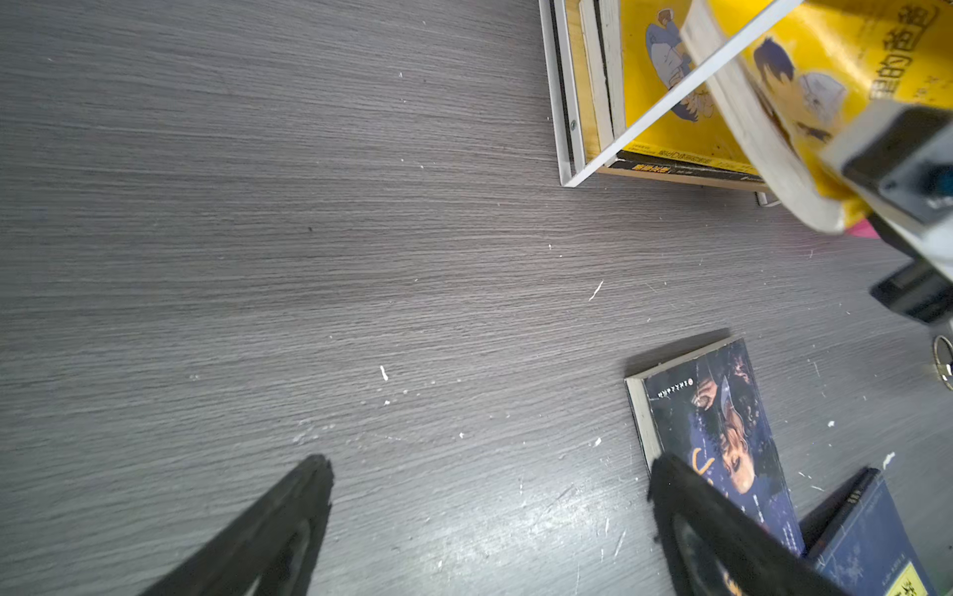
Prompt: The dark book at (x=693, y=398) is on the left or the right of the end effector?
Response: right

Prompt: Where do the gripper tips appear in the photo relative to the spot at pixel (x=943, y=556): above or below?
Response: above

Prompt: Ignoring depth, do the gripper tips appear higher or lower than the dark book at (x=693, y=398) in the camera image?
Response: lower

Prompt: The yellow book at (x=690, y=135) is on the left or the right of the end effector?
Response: right

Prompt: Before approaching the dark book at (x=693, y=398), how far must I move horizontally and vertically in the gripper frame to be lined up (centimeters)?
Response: 17.9 cm to the right, 12.3 cm down

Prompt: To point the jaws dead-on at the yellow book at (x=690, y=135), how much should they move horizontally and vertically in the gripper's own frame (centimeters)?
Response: 17.1 cm to the right, 6.7 cm up

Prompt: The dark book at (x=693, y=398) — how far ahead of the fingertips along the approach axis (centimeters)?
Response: roughly 15.3 cm

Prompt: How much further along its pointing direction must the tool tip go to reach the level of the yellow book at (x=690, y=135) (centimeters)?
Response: roughly 23.7 cm

